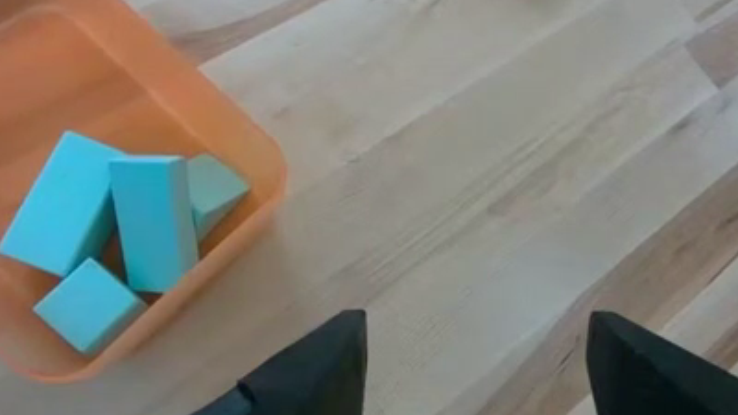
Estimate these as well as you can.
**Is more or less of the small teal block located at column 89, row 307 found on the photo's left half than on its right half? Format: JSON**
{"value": "more"}

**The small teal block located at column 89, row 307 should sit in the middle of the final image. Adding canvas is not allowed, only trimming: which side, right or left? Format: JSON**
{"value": "right"}

